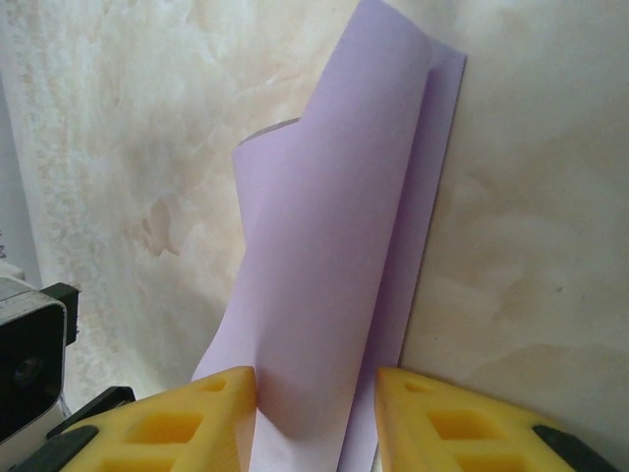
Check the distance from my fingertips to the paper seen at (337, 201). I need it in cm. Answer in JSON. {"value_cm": 4.6}
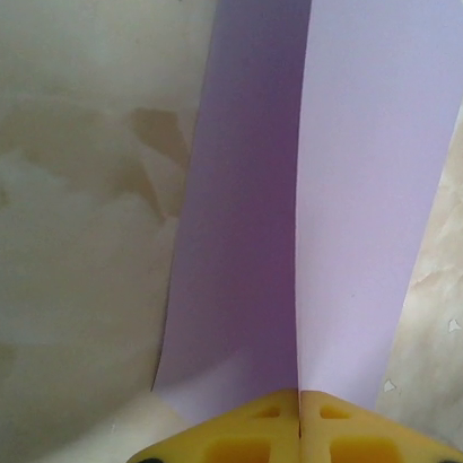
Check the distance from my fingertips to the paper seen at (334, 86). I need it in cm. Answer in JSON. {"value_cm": 7.8}
